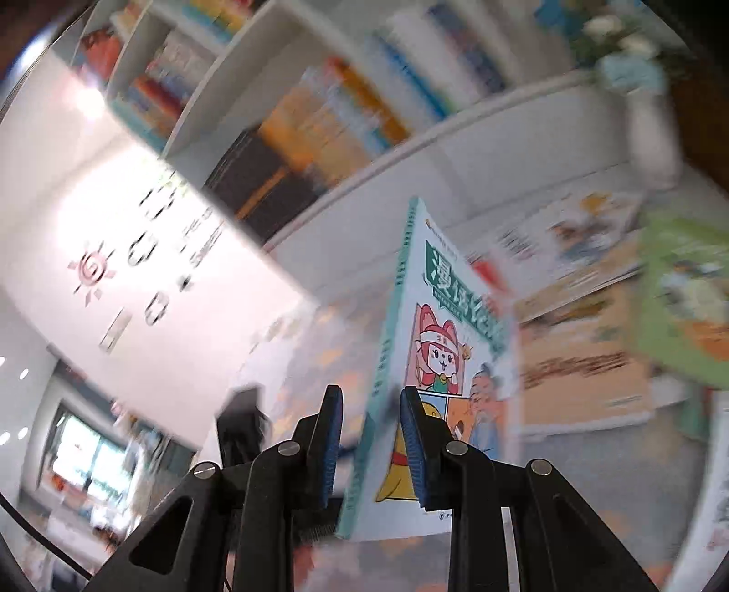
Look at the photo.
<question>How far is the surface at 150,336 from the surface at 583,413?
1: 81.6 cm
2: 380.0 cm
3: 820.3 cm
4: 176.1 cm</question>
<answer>4: 176.1 cm</answer>
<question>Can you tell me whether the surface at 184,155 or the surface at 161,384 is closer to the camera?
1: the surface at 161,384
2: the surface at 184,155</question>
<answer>2: the surface at 184,155</answer>
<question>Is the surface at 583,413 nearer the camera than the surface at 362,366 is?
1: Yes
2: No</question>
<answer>1: Yes</answer>
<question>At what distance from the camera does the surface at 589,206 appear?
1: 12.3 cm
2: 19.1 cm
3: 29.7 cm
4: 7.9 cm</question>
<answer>3: 29.7 cm</answer>
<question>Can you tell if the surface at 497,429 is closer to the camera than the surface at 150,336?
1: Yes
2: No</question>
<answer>1: Yes</answer>
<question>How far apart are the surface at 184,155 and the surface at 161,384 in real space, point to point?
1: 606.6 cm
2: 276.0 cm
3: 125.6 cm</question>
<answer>3: 125.6 cm</answer>
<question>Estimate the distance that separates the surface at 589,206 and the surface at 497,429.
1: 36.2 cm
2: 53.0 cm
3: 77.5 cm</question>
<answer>1: 36.2 cm</answer>
